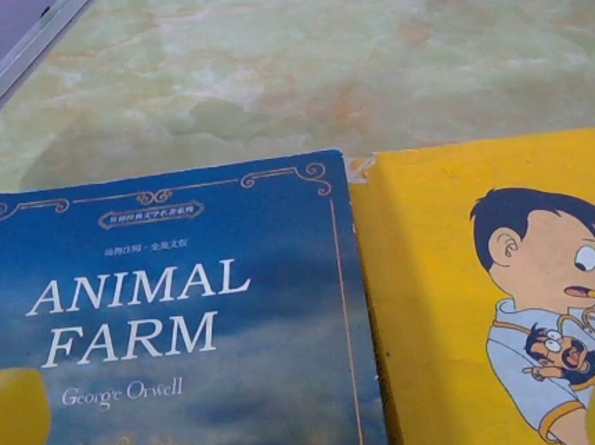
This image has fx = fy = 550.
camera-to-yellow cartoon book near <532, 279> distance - 6.9 inches
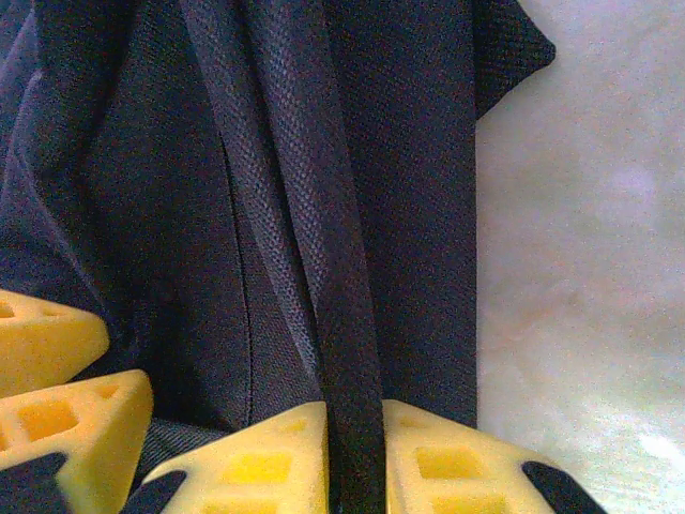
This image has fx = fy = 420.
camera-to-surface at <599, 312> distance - 4.1 inches
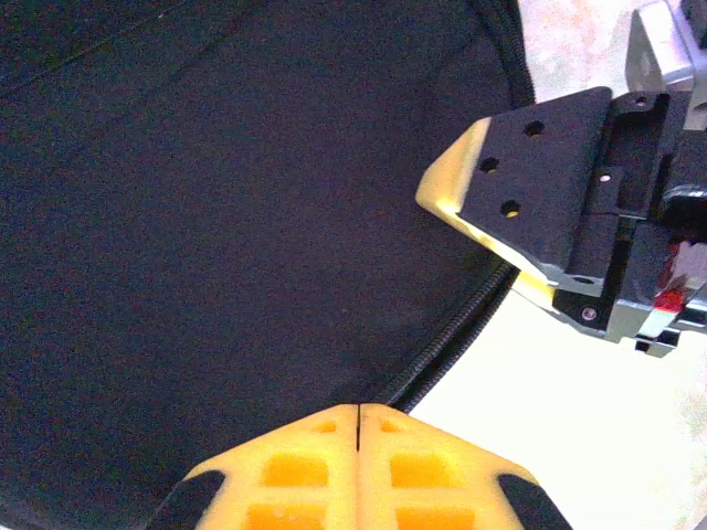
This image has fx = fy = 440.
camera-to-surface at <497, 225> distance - 5.2 inches
